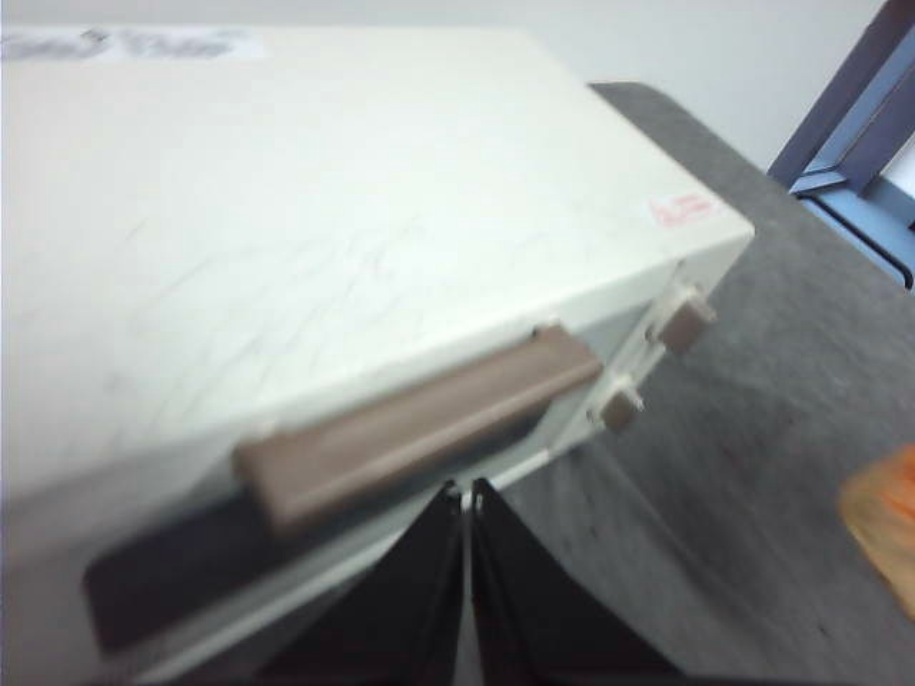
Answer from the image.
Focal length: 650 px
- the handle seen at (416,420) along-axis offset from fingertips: 0.07m
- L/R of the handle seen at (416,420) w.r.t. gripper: left
